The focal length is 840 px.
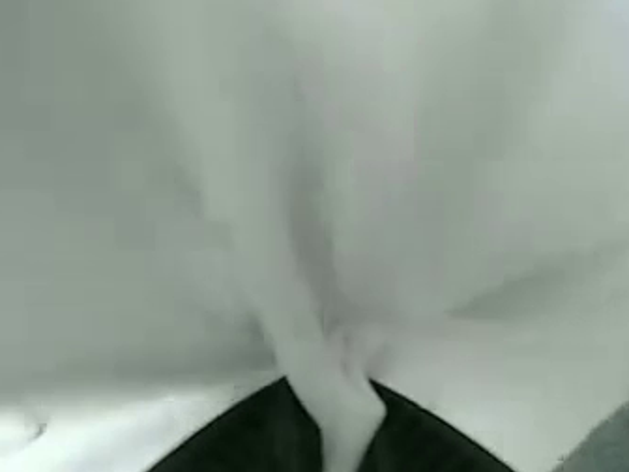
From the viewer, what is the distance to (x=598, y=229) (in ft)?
0.493

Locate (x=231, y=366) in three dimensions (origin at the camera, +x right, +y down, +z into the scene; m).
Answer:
(-0.015, 0.024, 0.154)

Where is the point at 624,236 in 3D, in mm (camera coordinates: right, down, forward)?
(57, 0, 153)

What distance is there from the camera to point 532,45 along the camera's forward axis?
0.427 ft

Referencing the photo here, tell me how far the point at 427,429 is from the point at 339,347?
23 millimetres

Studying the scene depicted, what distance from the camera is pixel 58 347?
144 mm

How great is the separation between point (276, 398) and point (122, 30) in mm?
68

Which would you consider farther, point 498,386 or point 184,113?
point 498,386

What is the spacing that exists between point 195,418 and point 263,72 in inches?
2.68

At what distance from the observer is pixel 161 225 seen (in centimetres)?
13.5

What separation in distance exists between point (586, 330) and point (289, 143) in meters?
0.072

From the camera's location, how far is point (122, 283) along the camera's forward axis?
0.139m

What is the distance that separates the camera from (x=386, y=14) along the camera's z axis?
0.124 meters

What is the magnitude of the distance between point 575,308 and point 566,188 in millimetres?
27

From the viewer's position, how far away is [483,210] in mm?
145

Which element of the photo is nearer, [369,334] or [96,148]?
[96,148]

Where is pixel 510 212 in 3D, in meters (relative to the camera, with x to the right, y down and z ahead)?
(0.034, -0.004, 0.145)

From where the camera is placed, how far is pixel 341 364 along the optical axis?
6.12 inches

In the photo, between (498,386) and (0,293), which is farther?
(498,386)

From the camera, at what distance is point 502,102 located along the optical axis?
0.134 metres
